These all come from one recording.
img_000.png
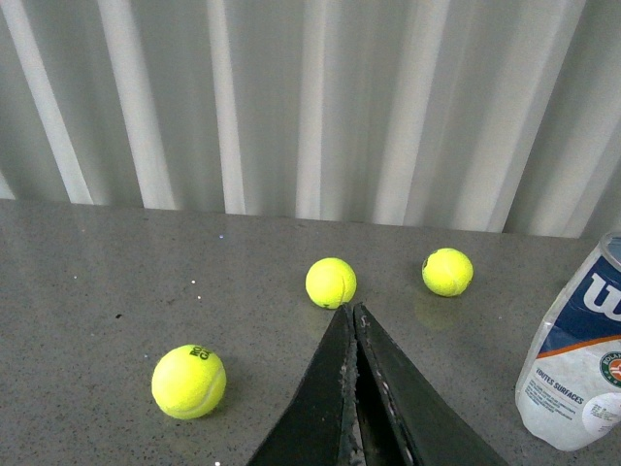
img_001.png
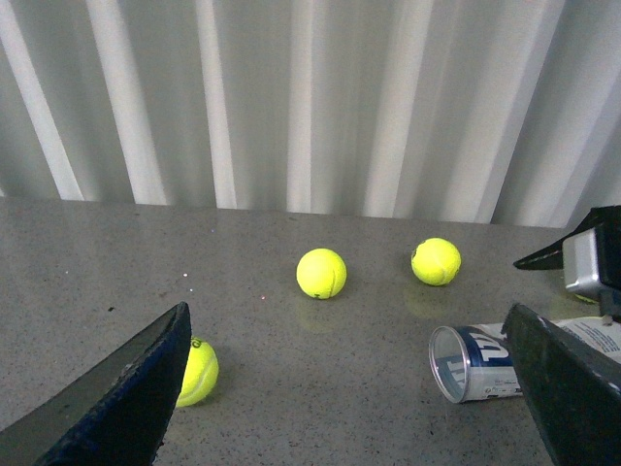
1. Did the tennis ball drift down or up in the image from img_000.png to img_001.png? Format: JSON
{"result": "up"}
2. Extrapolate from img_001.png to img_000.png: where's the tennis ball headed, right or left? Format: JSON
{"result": "left"}
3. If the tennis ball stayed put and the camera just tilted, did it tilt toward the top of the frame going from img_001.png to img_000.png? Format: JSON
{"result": "yes"}
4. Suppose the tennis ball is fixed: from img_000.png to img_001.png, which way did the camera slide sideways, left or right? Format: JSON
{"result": "left"}
